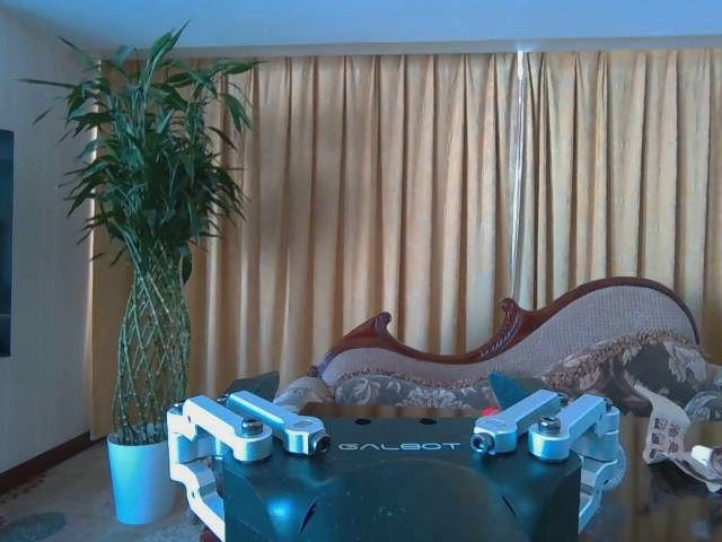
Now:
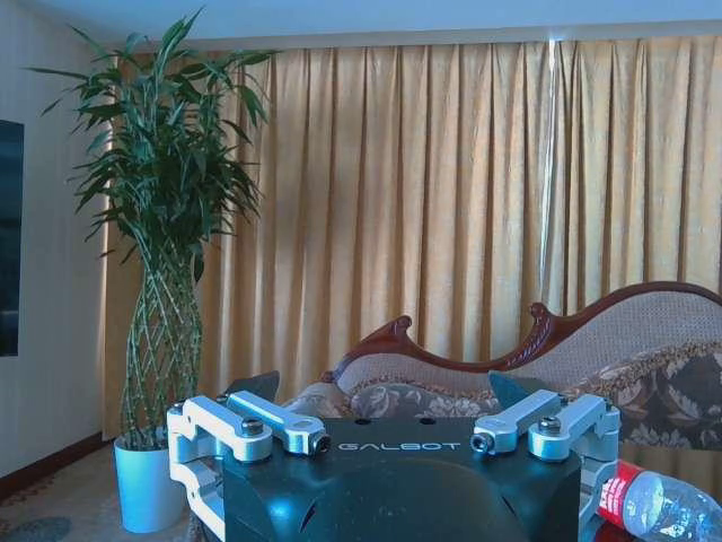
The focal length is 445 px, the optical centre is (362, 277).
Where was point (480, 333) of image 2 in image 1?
[456, 328]
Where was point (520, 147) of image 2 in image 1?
[492, 152]
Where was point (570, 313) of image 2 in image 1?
[539, 307]
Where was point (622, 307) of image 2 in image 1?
[584, 301]
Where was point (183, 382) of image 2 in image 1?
[173, 379]
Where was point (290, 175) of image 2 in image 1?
[273, 179]
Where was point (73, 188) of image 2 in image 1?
[64, 193]
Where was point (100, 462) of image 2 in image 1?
[90, 460]
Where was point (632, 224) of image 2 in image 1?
[595, 223]
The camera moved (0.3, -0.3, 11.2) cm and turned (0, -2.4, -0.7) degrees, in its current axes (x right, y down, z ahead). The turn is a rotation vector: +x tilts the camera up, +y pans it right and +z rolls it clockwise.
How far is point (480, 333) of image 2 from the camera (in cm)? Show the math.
Same point in image 1: (456, 328)
Lens distortion: small
Without the rotation = (456, 328) rotated by (0, 2.4, 0.7) degrees = (475, 330)
Disparity in x = 475 - 480 = -5 px, too small to triangulate
Depth by eye ≈ 239.1 cm
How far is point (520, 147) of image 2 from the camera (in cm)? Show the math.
Same point in image 1: (492, 152)
Lens distortion: small
Without the rotation = (492, 152) rotated by (0, 2.4, 0.7) degrees = (514, 152)
Disparity in x = 514 - 520 = -6 px, too small to triangulate
Depth by eye ≈ 235.1 cm
